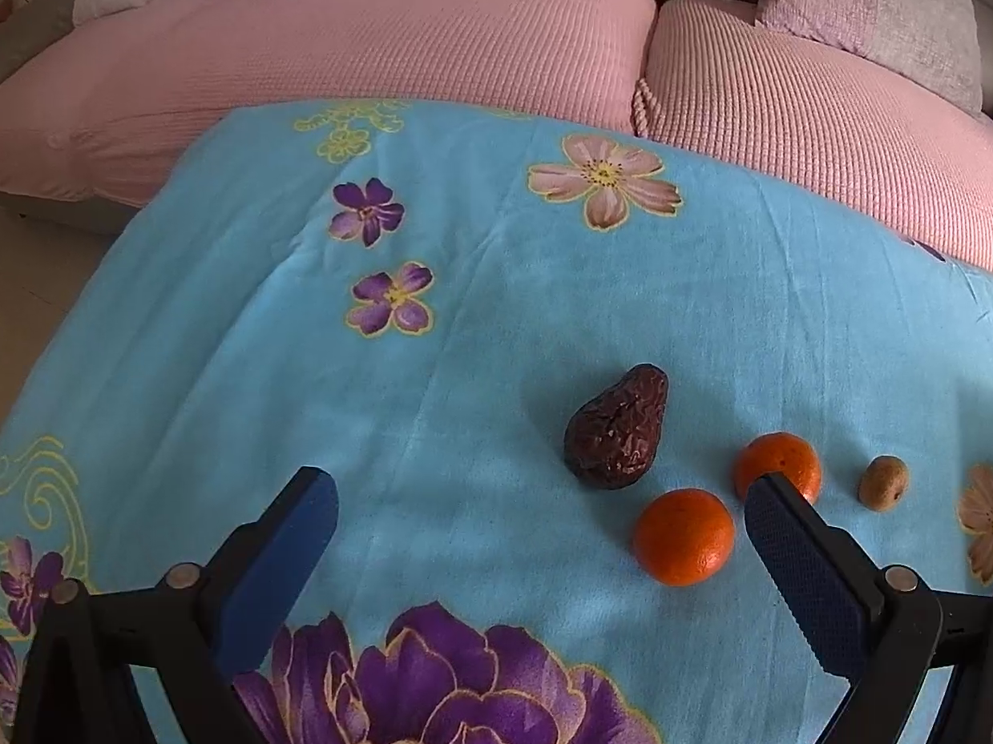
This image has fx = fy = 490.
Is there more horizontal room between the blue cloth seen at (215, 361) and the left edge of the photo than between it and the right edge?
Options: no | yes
no
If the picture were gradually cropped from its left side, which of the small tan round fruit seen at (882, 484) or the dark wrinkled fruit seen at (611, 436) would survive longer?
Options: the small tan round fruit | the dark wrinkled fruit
the small tan round fruit
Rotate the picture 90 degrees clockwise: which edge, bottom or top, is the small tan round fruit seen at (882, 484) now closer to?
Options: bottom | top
bottom
